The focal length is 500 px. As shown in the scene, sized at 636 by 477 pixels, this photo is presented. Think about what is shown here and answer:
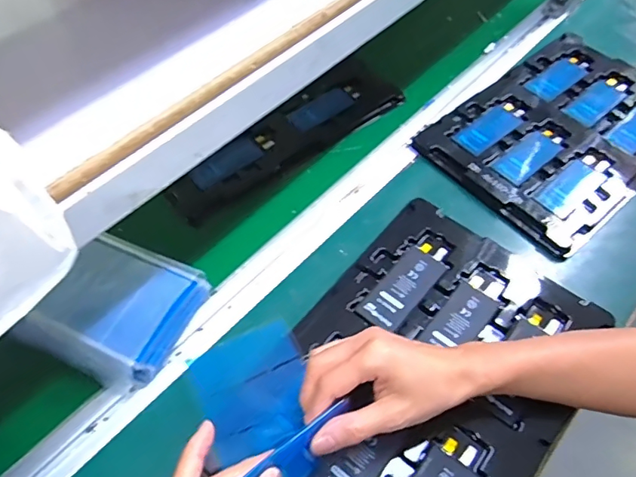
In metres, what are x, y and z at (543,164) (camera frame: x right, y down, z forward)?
(0.271, -0.089, 0.594)

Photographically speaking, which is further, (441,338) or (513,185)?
(513,185)

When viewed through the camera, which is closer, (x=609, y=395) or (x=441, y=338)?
(x=609, y=395)

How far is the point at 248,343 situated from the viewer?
0.460 meters

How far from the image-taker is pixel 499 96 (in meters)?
0.657

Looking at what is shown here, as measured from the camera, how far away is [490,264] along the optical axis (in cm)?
49.5

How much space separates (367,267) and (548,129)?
32.5cm

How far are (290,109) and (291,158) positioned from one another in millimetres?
76

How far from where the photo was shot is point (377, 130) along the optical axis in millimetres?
650

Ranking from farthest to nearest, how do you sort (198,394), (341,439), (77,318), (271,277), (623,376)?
(271,277)
(77,318)
(198,394)
(623,376)
(341,439)

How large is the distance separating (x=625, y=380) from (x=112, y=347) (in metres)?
0.427

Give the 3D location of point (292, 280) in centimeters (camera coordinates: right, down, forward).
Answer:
(-2.6, 4.4, 52.6)

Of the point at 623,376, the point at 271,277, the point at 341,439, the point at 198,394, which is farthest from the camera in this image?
the point at 271,277

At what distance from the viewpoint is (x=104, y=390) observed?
0.467 metres

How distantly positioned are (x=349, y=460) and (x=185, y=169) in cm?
26.0

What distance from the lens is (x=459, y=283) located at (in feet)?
1.594

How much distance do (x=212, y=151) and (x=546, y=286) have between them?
1.113 ft

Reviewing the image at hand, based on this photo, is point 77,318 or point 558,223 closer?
point 77,318

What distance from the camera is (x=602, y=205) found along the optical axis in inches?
22.16

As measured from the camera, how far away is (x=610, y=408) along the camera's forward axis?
387 millimetres

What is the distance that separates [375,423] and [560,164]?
1.396 ft

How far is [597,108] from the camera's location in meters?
0.646

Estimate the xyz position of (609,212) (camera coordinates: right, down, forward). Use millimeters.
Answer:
(328, -29, 553)
